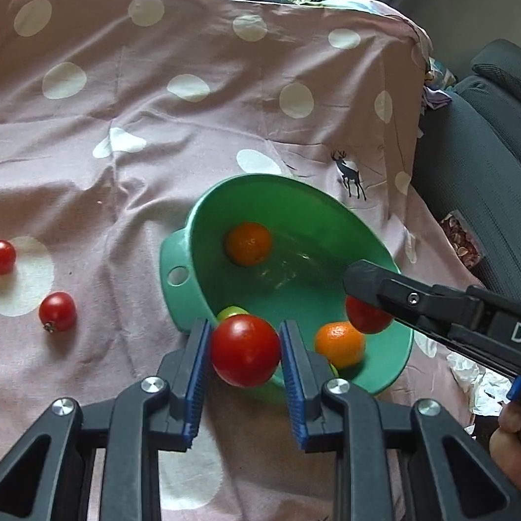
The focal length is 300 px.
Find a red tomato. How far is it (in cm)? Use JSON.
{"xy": [245, 350], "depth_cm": 10.7}
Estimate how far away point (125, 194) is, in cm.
25.3
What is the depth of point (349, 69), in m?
0.494
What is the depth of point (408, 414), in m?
0.068
